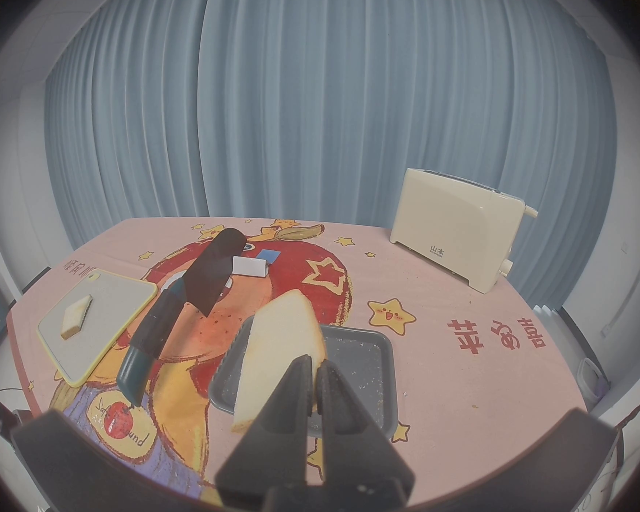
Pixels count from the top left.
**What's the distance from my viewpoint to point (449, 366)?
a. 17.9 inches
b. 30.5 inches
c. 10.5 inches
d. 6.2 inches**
d

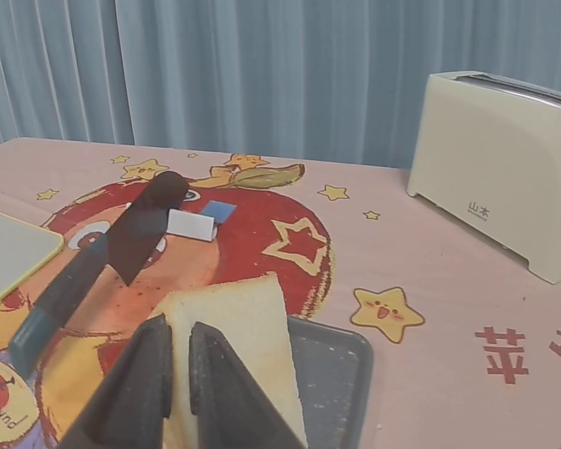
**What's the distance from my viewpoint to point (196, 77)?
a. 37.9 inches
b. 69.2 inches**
a

